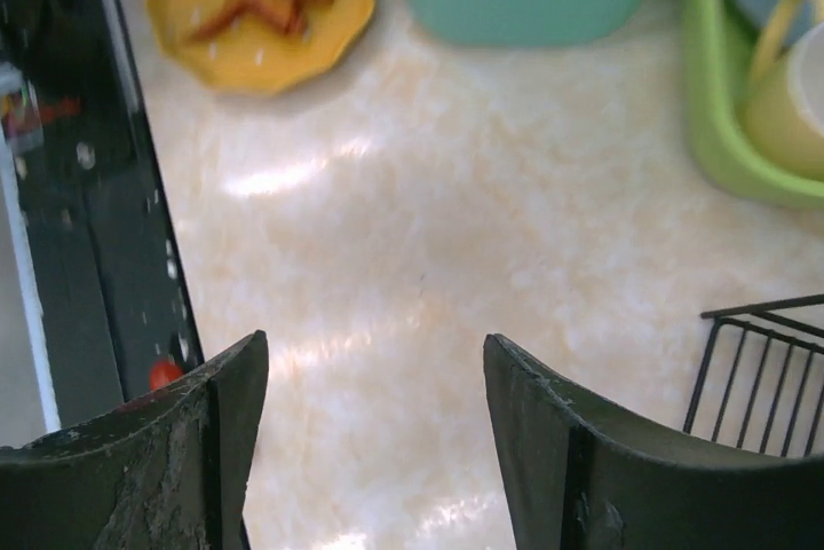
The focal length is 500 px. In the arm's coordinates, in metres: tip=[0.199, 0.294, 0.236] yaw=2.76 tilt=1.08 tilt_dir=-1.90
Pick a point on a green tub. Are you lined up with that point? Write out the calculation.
Green tub: at (720, 80)
Spot straight below the gripper: (404, 368)
Gap right in the picture ≈ 0.191 m
Gap up in the picture ≈ 0.165 m
Picture right, in the arm's axes = (cos(yaw), sin(yaw)) = (cos(2.76), sin(2.76)) = (-0.928, 0.372)
Picture up, in the arm's axes = (-sin(yaw), cos(yaw)) = (-0.372, -0.928)
Move = gap right × picture right + gap up × picture up = 0.191 × (-0.928, 0.372) + 0.165 × (-0.372, -0.928) = (-0.239, -0.082) m
Goal = tip + move = (0.199, 0.294) + (-0.239, -0.082) = (-0.040, 0.212) m
Distance to move = √((-0.239)² + (-0.082)²) = 0.253 m
Lined up (within 0.02 m)? 0.253 ≥ 0.02, so no
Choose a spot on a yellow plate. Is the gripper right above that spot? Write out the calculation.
Yellow plate: at (258, 62)
Spot straight below the gripper: (404, 368)
Gap right in the picture ≈ -0.118 m
Gap up in the picture ≈ 0.243 m
Picture right, in the arm's axes = (cos(yaw), sin(yaw)) = (cos(2.76), sin(2.76)) = (-0.928, 0.372)
Picture up, in the arm's axes = (-sin(yaw), cos(yaw)) = (-0.372, -0.928)
Move = gap right × picture right + gap up × picture up = -0.118 × (-0.928, 0.372) + 0.243 × (-0.372, -0.928) = (0.019, -0.269) m
Goal = tip + move = (0.199, 0.294) + (0.019, -0.269) = (0.218, 0.025) m
Distance to move = √(0.019² + (-0.269)²) = 0.270 m
Lined up (within 0.02 m)? 0.270 ≥ 0.02, so no
